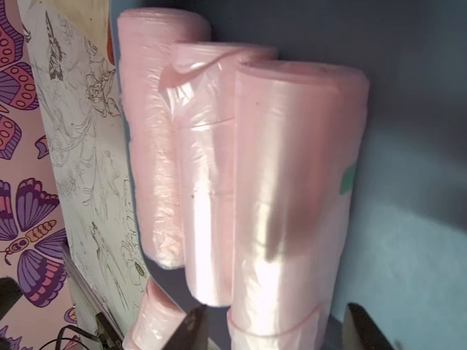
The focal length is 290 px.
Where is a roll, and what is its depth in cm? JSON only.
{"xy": [152, 29], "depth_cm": 13.8}
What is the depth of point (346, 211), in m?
0.125
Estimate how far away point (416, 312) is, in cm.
12.4
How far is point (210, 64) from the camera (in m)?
0.113
